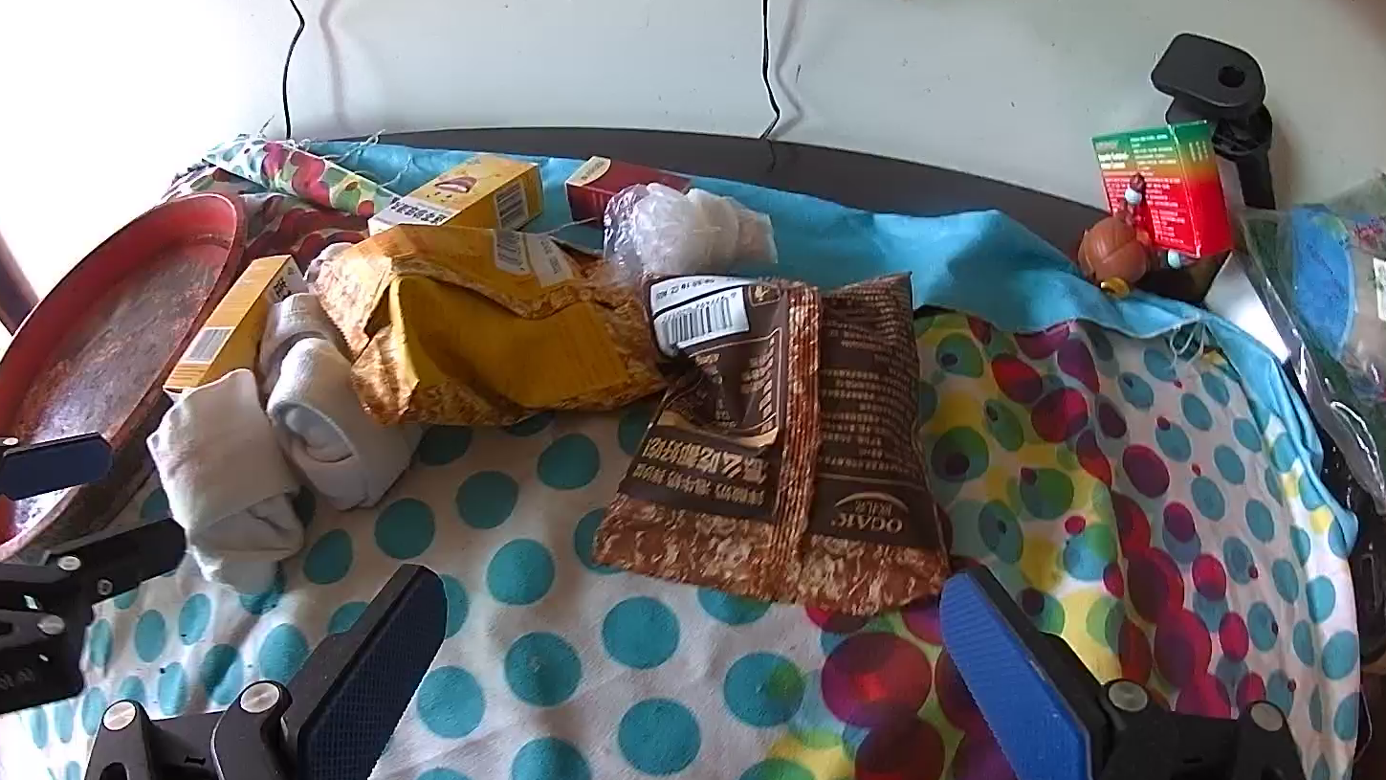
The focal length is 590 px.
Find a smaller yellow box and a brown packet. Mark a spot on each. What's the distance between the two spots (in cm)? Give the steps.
Smaller yellow box: pixel (225, 344), depth ≈ 19.0 cm
Brown packet: pixel (693, 512), depth ≈ 18.2 cm
Difference in the image plane ≈ 20.6 cm
Depth difference = 19.0 - 18.2 = 0.8 cm
Distance = √(difference in the image plane² + depth difference²) = √(20.6² + 0.8²) = 20.6 cm
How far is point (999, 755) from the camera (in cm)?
13.9
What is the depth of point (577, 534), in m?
0.196
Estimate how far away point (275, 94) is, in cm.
39.5
